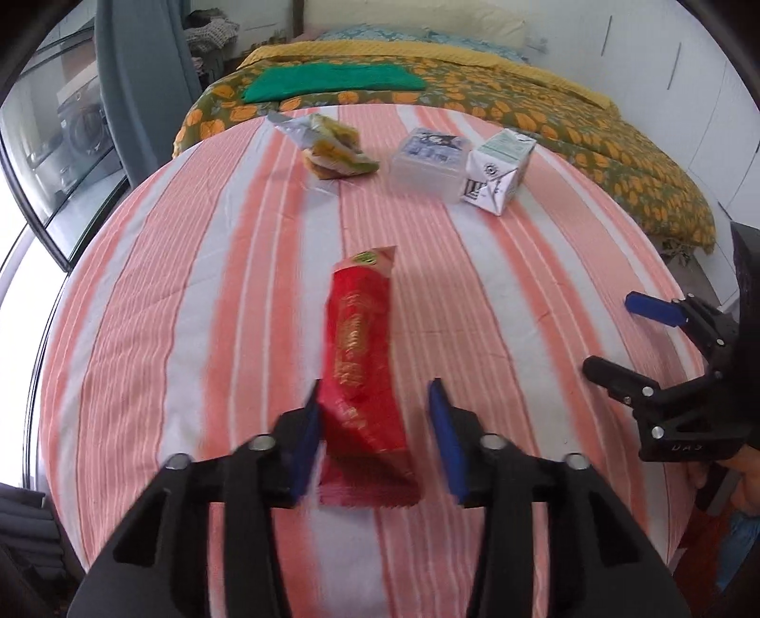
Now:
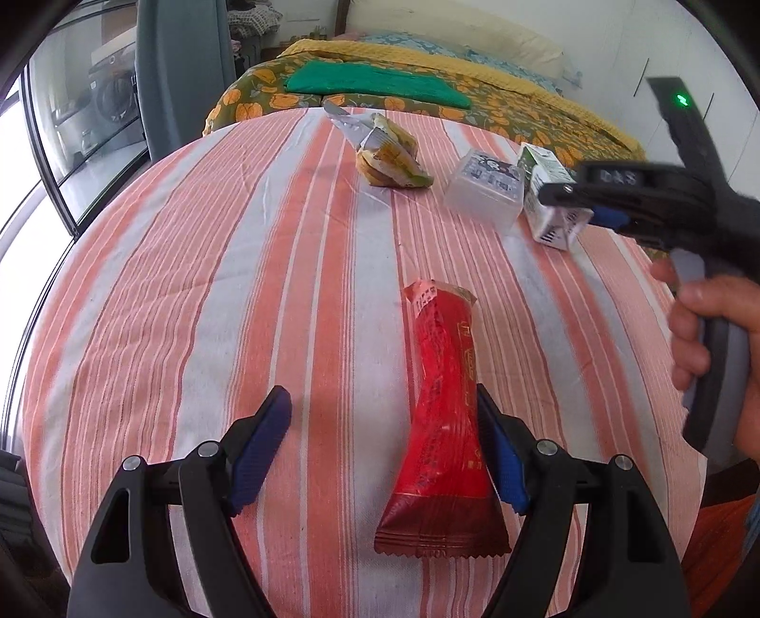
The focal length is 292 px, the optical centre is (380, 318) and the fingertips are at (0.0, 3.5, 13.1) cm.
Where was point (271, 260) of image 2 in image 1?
[233, 262]
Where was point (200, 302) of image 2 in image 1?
[177, 306]
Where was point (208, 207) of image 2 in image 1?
[179, 224]
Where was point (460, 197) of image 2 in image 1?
[402, 176]
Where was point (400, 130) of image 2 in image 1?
[337, 125]
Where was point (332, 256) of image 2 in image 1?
[285, 250]
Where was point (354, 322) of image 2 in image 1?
[304, 304]
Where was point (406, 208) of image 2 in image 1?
[352, 195]
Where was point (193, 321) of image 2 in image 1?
[172, 323]
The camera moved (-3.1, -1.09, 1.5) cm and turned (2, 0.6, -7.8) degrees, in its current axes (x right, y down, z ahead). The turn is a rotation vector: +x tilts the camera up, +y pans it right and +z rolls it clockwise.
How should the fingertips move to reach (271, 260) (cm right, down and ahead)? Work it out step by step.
Match in image 1: (233, 262)
Lens distortion: too large to triangulate
Estimated depth ≈ 16.2 cm
Right of the camera ≈ -6.4 cm
Down from the camera ≈ -3.4 cm
From the fingertips = (right, down, depth) - fingertips = (-6.4, -3.4, 16.2) - (0.0, 3.5, 13.1) = (-6.4, -6.9, 3.1) cm
Would closing now pinch that exact spot? no
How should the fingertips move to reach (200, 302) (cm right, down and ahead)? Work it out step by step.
Match in image 1: (177, 306)
Lens distortion: too large to triangulate
Estimated depth ≈ 13.9 cm
Right of the camera ≈ -9.9 cm
Down from the camera ≈ -0.9 cm
From the fingertips = (right, down, depth) - fingertips = (-9.9, -0.9, 13.9) - (0.0, 3.5, 13.1) = (-9.9, -4.4, 0.8) cm
Would closing now pinch that exact spot? no
